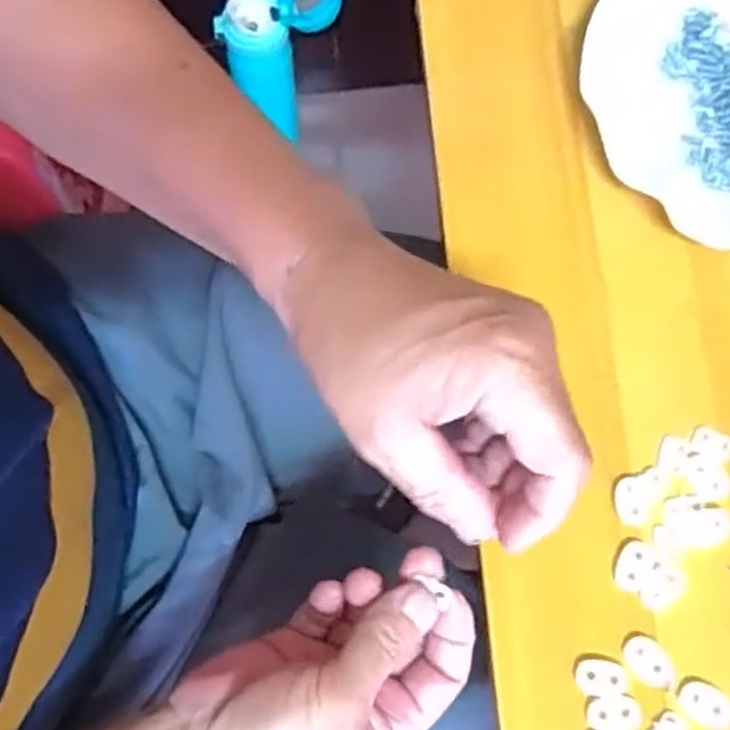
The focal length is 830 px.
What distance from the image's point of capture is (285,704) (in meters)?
0.29

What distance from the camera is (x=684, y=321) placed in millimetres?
424

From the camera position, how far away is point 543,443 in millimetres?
281

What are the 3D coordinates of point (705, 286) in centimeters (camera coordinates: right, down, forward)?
(17.2, -3.6, 43.4)

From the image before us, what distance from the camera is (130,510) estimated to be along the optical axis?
17.47 inches

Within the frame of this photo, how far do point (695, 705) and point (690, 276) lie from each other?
213 mm

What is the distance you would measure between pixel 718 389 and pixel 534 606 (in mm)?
140

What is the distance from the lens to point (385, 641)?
31.4cm

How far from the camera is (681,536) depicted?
374 millimetres

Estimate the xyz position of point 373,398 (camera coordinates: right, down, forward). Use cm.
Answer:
(0.3, 1.3, 29.4)

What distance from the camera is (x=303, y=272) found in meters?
0.30

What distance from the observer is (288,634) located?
0.36m

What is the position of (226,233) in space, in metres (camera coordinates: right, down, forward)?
(-0.050, -0.045, 0.317)

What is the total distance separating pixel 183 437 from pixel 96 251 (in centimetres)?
12.2

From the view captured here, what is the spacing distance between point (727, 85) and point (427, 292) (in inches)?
10.24

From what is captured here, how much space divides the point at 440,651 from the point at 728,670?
0.13m

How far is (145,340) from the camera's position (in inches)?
18.83
